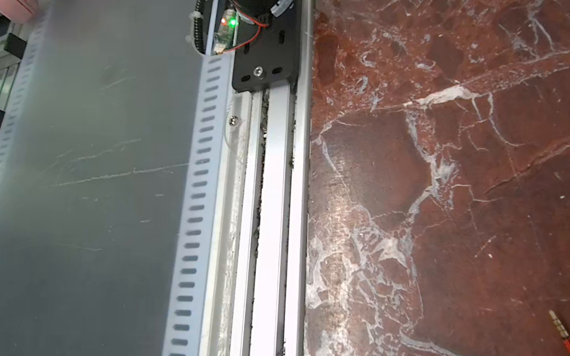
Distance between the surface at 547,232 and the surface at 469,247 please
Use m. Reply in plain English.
roughly 0.046 meters
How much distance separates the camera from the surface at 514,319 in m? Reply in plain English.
Depth: 0.213 meters.
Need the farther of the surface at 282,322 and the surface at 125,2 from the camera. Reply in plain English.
the surface at 125,2
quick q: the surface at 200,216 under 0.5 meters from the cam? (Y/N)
Y
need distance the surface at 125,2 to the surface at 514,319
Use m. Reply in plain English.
~0.566 meters
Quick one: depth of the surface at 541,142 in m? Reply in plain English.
That's 0.231 meters.
